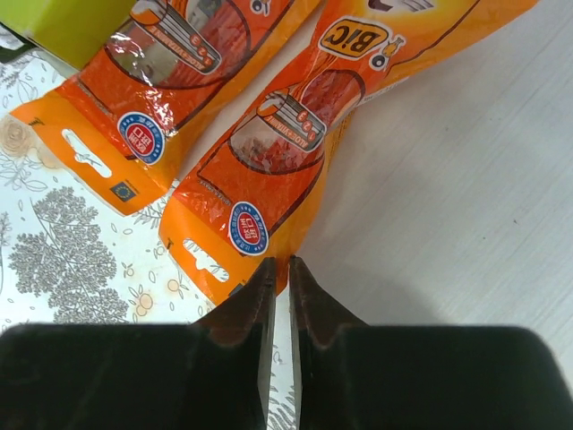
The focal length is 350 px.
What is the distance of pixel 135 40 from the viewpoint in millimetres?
152

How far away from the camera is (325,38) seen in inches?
5.32

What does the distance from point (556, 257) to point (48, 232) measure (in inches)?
12.69

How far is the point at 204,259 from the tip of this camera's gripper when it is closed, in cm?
3.5

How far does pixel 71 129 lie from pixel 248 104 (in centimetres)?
8.4

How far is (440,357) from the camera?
0.032m

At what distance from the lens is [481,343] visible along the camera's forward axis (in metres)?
0.033

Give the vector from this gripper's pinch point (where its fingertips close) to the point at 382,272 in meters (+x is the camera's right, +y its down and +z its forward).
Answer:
(0.044, 0.005, 0.008)

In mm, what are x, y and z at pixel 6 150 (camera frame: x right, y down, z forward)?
(-229, -56, 284)

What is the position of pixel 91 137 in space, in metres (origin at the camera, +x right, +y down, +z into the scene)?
(-0.092, -0.038, 0.164)

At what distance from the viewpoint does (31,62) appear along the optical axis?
286 mm

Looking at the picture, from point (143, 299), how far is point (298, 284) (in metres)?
0.178

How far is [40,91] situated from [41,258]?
0.135m

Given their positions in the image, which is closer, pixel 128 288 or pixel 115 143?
pixel 115 143

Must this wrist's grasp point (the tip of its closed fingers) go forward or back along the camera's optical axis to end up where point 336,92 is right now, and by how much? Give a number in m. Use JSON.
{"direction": "back", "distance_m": 0.018}

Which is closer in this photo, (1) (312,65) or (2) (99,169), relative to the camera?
(1) (312,65)

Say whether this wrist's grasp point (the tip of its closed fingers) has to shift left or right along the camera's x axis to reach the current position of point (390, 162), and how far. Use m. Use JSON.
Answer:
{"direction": "right", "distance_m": 0.048}

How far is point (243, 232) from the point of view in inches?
5.75

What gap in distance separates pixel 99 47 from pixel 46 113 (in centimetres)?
3.9

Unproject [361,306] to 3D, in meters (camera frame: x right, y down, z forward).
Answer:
(0.034, 0.040, 0.158)

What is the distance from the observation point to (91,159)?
0.163 meters

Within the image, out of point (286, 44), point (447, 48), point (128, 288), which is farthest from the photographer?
point (128, 288)

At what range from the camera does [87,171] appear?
0.160 m

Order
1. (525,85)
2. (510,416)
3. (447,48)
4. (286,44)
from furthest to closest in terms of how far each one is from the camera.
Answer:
(286,44)
(525,85)
(447,48)
(510,416)

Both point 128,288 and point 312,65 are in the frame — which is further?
point 128,288

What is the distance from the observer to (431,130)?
0.155 m
